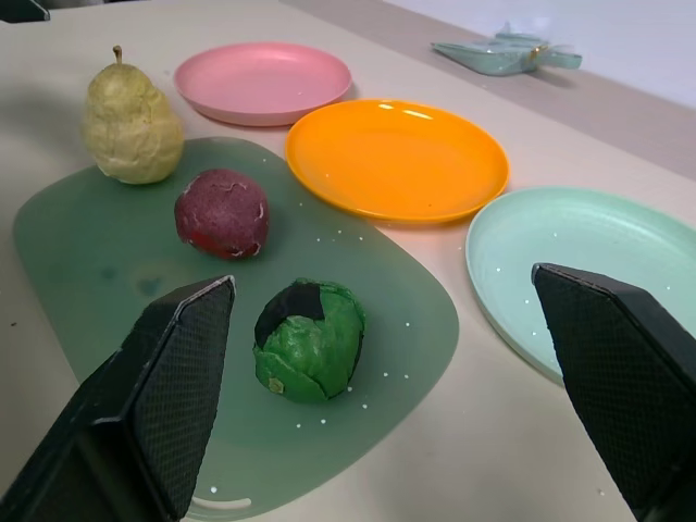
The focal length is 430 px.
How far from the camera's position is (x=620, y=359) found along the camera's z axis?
0.228ft

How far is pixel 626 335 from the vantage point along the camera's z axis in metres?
0.068

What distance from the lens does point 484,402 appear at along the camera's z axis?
9.04 inches

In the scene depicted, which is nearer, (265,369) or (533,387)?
(265,369)

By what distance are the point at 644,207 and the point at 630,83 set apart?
1.114 ft

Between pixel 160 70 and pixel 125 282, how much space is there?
343 millimetres

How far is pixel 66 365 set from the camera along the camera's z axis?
23.0 cm

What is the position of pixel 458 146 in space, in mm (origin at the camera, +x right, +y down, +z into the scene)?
(109, -108, 406)

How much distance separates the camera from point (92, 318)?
0.828ft

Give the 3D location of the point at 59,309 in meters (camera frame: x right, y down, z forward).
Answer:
(-0.171, 0.029, 0.255)

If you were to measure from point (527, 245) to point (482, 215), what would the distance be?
40 mm

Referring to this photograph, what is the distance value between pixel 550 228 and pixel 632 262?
6.0 cm

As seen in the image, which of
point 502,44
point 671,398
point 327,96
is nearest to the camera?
point 671,398

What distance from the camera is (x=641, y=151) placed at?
44.5 centimetres

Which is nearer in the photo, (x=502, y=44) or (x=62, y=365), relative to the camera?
(x=62, y=365)

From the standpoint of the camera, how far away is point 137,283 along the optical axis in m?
0.273

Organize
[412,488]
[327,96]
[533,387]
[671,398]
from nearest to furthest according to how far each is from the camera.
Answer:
[671,398] → [412,488] → [533,387] → [327,96]

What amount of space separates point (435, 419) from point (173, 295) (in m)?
0.179

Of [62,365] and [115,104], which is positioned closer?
[62,365]

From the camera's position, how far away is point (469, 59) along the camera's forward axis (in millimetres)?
575

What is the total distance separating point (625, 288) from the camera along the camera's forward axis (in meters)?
0.074

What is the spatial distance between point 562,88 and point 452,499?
1.772 feet

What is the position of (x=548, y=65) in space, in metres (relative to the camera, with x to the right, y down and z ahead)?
(0.266, -0.253, 0.552)
